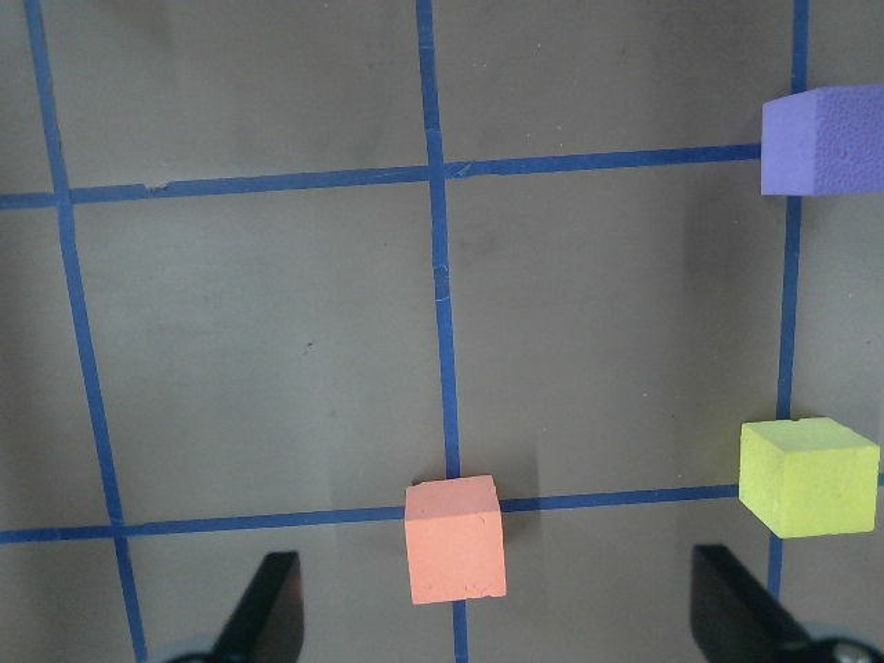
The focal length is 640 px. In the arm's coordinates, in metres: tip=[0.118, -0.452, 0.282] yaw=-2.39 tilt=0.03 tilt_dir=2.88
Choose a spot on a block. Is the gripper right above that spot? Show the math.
Block: at (808, 470)
Going straight down, the gripper lands at: (457, 359)
Error right in the image ≈ 0.217 m
Error up in the image ≈ -0.066 m
Image right, in the arm's axes = (cos(yaw), sin(yaw)) = (cos(-2.39), sin(-2.39)) = (-0.731, -0.683)
Image up, in the arm's axes = (-sin(yaw), cos(yaw)) = (0.683, -0.731)
Move = error right × image right + error up × image up = 0.217 × (-0.731, -0.683) + (-0.066) × (0.683, -0.731) = (-0.204, -0.100) m
New position = tip + move = (0.118, -0.452) + (-0.204, -0.100) = (-0.086, -0.552) m
Length of the move = √((-0.204)² + (-0.100)²) = 0.227 m
Lined up (within 0.02 m)? 0.227 ≥ 0.02, so no
